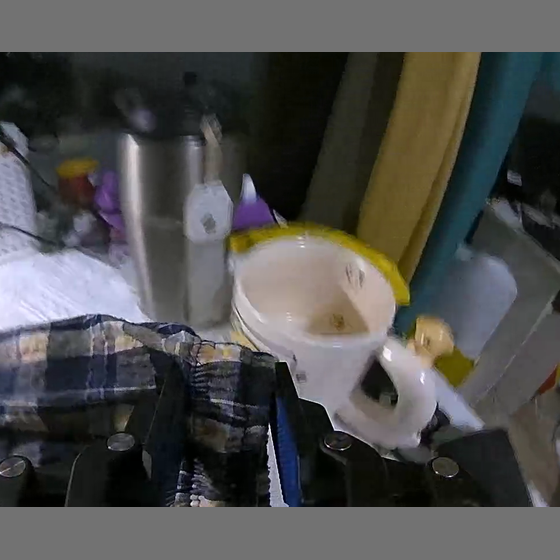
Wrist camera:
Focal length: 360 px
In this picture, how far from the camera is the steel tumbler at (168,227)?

0.206 m

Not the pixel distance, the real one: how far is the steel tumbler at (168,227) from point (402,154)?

0.381 m

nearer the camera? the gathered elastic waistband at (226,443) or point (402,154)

the gathered elastic waistband at (226,443)

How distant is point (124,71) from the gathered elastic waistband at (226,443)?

0.458 m

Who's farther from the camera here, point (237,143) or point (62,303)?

point (62,303)

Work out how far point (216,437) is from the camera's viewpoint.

0.106 m

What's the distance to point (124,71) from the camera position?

0.375 m

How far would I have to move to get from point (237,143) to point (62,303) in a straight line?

0.204 m

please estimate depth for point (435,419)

0.201 m

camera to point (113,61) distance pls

0.358 m

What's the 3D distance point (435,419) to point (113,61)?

0.504 m

